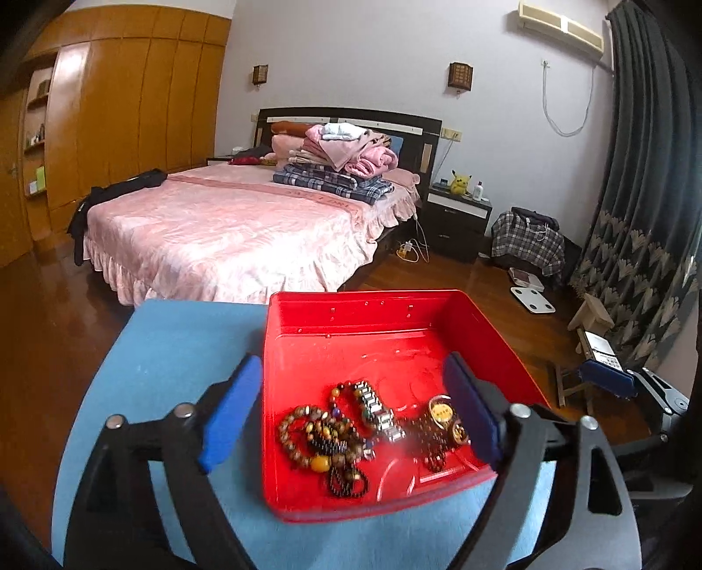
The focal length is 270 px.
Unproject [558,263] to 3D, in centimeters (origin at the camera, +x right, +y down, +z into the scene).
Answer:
(160.6, -19.1, 165.9)

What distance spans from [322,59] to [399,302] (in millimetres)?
2798

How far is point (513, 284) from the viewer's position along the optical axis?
173.2cm

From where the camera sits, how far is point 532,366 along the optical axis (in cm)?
103.3

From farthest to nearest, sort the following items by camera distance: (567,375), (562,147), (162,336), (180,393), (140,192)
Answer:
1. (562,147)
2. (140,192)
3. (567,375)
4. (162,336)
5. (180,393)

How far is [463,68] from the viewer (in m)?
1.494

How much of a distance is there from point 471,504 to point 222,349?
317 mm

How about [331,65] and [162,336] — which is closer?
[162,336]

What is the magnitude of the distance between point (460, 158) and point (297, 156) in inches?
55.46

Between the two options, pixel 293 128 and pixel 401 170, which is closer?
pixel 293 128

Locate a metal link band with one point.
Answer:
(377,407)

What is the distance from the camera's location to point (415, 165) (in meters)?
2.049

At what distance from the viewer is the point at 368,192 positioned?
1.224 m

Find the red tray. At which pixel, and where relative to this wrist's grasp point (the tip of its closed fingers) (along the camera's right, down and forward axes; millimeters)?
(495, 333), offset (161, 16, 141)

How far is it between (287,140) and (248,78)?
6.281 feet

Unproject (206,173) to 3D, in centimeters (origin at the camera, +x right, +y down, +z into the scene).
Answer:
(-101.5, -79.3, 155.2)

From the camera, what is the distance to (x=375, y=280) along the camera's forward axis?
152.2 cm

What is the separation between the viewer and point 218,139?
9.282ft

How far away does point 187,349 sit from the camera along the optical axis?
0.918 ft
